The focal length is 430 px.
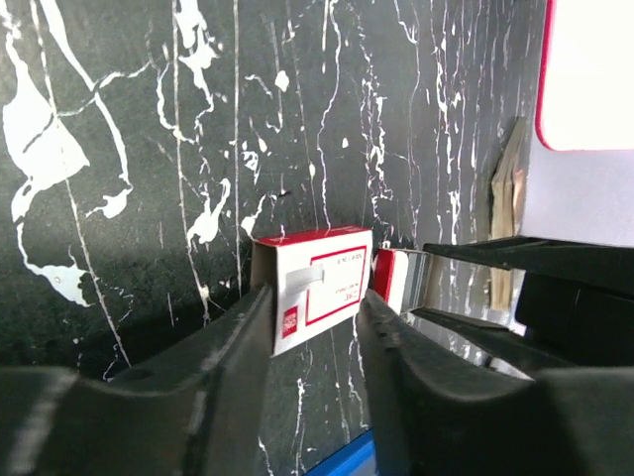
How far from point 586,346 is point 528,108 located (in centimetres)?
45.1

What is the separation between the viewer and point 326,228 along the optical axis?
18.2 centimetres

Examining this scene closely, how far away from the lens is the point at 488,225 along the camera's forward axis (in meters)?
0.480

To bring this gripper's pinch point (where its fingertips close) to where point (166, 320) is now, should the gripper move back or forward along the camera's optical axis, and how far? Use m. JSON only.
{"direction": "back", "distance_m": 0.031}

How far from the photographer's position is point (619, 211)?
0.683m

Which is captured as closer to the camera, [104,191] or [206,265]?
[104,191]

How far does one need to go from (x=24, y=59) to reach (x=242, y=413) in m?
0.084

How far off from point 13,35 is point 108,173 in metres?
0.031

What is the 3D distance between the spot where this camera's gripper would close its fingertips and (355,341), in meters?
0.087

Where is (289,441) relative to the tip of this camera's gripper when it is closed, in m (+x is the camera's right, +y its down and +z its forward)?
(-0.010, 0.069, 0.035)

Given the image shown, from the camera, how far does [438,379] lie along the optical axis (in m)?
0.071

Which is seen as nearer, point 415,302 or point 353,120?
point 353,120

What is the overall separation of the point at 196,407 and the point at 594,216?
0.806m

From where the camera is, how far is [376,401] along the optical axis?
0.100m

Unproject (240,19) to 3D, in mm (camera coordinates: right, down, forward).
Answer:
(-22, -63, 123)

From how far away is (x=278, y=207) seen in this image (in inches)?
6.01

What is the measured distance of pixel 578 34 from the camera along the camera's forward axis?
335 mm

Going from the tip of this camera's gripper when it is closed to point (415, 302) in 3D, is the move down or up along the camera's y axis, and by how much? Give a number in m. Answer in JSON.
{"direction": "down", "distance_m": 0.022}

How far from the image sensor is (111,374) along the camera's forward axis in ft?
0.347

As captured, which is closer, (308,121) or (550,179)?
(308,121)

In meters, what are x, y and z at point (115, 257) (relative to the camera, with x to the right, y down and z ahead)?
(-0.048, 0.005, 0.102)

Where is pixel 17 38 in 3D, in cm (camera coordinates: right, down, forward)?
(-5.5, -3.7, 7.9)

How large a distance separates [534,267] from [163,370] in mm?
223

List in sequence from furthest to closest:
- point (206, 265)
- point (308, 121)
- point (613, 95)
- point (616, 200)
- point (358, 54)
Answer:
point (616, 200) → point (613, 95) → point (358, 54) → point (308, 121) → point (206, 265)

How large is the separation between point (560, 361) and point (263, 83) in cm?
21.0

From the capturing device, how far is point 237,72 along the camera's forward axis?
0.412ft

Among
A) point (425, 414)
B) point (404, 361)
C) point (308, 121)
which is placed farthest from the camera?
point (308, 121)
